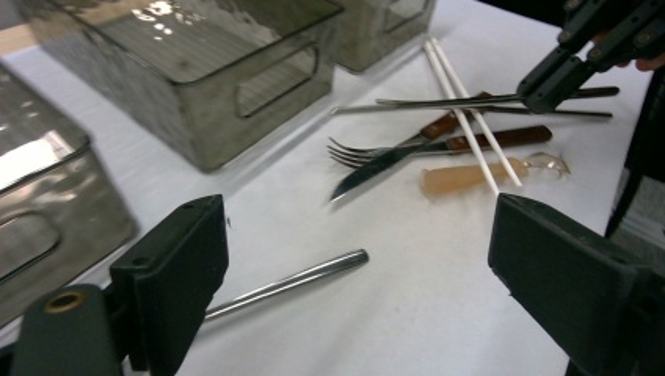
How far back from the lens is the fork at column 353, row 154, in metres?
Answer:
0.267 m
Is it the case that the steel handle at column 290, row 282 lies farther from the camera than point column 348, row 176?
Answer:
no
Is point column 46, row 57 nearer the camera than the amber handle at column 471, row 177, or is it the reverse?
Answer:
the amber handle at column 471, row 177
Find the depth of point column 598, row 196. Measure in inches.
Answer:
10.4 in
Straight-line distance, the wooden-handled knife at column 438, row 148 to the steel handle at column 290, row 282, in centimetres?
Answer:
16.2 cm
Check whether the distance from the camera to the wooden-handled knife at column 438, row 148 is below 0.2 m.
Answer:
no
